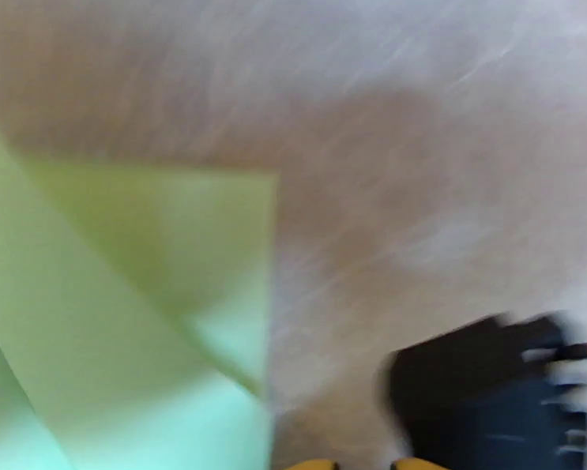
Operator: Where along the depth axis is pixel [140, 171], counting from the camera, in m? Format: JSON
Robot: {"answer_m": 0.116}
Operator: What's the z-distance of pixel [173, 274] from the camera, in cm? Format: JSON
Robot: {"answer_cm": 12.5}
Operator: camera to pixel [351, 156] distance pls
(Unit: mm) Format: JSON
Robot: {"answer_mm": 160}
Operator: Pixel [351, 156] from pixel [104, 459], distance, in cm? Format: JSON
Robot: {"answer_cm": 11.2}
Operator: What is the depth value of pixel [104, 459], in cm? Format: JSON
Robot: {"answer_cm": 11.6}
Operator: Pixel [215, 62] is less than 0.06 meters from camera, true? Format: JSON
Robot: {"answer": false}
